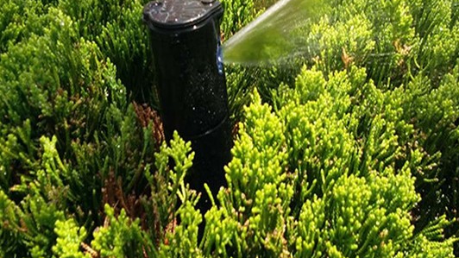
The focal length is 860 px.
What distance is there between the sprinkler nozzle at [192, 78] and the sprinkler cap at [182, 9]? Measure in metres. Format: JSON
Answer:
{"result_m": 0.046}
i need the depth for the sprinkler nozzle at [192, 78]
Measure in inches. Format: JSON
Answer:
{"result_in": 22.2}
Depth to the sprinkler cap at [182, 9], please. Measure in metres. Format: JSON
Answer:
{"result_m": 0.552}
